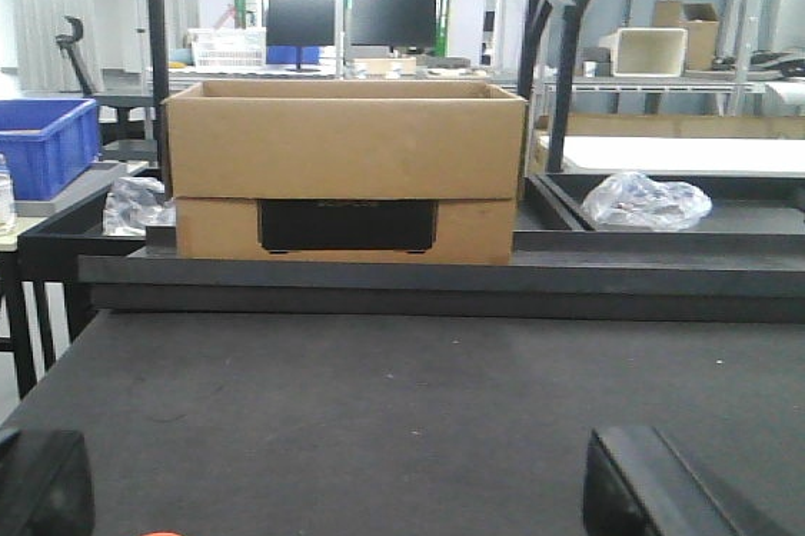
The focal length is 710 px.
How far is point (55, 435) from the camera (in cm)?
10.3
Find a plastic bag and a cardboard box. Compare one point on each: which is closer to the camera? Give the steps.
Plastic bag: at (628, 199), depth ≈ 169.7 cm
Cardboard box: at (393, 172), depth ≈ 93.1 cm
Comparison: 93.1 < 169.7
Answer: cardboard box
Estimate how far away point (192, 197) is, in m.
0.944
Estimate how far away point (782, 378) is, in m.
0.828
